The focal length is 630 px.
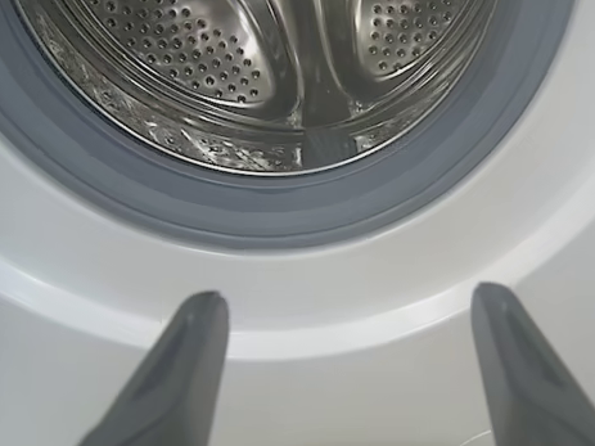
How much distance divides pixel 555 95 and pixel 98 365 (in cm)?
31.8

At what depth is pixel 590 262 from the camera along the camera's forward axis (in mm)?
373

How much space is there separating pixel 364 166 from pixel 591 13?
151 millimetres

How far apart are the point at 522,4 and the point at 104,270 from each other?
0.920 feet

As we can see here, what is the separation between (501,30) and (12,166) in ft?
0.890

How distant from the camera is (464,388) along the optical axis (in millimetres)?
436

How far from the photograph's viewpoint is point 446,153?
0.348 meters

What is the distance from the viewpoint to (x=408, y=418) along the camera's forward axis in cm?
45.2

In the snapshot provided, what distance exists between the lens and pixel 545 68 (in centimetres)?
31.9

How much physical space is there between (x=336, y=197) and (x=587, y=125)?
0.490ft

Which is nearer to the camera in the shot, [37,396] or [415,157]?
[415,157]

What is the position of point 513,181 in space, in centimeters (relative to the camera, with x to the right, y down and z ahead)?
(12.7, -2.3, 35.9)

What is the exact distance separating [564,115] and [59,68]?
27.9 centimetres

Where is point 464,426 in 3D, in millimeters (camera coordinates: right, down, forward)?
(123, 150, 460)

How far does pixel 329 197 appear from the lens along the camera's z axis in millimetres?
375

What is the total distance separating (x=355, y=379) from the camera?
426 mm

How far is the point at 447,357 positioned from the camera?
1.367 ft

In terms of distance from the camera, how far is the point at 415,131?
14.29 inches

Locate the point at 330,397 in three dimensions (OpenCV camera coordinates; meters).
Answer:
(0.024, 0.120, 0.436)
